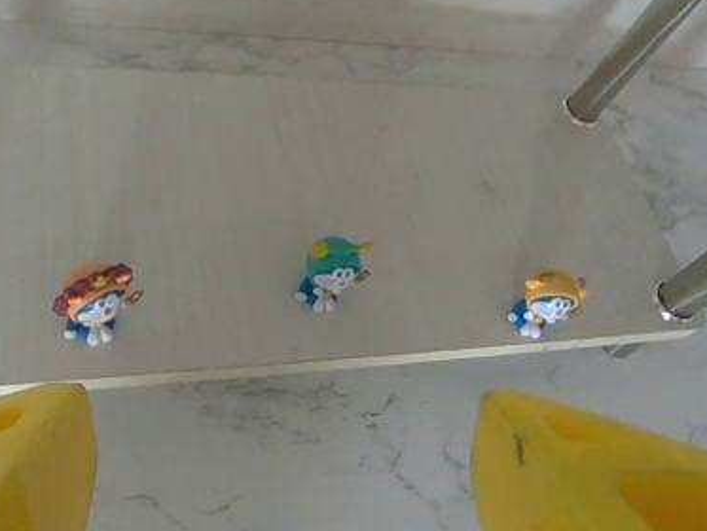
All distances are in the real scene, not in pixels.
The distance from the spot at (698, 338) to the spot at (63, 327) is 47 cm.
In the depth comparison of the spot at (611, 175) and the spot at (72, 236), the closer one is the spot at (72, 236).
From the viewpoint of this photo, the spot at (131, 378) is 36 cm away.
Of the pair the spot at (469, 444) and the spot at (698, 338), the one farther out is the spot at (698, 338).
Measured in 3D, the distance from the spot at (131, 378) to the spot at (584, 351) is 33 cm.
